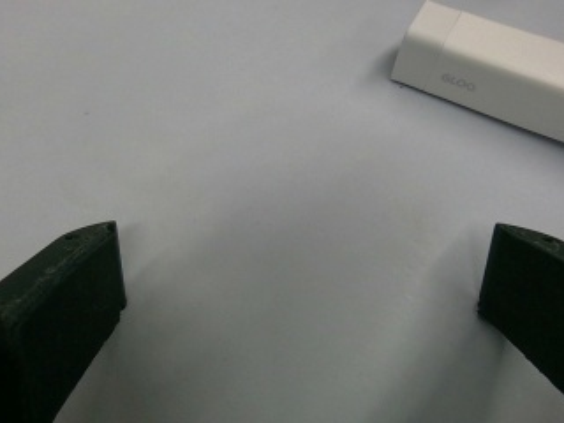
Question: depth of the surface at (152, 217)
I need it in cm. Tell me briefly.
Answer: It's roughly 10.9 centimeters from the lens.

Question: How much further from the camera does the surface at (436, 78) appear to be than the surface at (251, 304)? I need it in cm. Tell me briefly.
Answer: Roughly 2.4 centimeters.

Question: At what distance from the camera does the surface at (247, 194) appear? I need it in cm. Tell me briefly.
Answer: 11.3 centimeters from the camera.

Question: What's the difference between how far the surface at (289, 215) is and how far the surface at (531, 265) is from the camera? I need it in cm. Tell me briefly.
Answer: Just about 3.3 centimeters.

